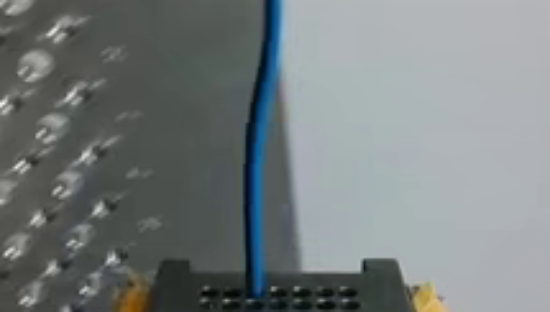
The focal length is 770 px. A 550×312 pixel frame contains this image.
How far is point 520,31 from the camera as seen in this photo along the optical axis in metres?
0.30

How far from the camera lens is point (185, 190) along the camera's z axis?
0.25 meters

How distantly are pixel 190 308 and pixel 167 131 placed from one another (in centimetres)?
12.9

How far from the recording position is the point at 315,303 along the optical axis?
117mm

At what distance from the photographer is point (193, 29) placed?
0.23 metres

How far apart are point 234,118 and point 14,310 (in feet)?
0.33

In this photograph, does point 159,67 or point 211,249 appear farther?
point 211,249

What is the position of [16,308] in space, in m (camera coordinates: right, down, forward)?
(-0.088, 0.052, 0.259)

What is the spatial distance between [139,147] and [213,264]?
5.2cm

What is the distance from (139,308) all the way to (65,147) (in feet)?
0.41

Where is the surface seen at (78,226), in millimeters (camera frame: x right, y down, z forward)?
(-64, 23, 250)

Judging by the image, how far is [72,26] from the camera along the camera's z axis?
0.725ft

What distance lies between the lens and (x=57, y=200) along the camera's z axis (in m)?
0.24

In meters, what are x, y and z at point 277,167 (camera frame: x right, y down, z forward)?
(0.001, 0.004, 0.253)

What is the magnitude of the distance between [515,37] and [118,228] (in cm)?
16.8

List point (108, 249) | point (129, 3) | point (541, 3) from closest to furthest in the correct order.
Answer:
1. point (129, 3)
2. point (108, 249)
3. point (541, 3)

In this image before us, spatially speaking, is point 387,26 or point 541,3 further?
point 541,3

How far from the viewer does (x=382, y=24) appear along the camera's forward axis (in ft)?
0.86

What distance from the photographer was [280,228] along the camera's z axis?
26.4 centimetres

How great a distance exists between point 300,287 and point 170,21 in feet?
0.41

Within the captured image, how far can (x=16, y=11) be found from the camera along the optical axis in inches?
8.52

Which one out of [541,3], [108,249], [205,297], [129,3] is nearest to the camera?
[205,297]

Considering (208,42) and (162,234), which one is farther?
(162,234)
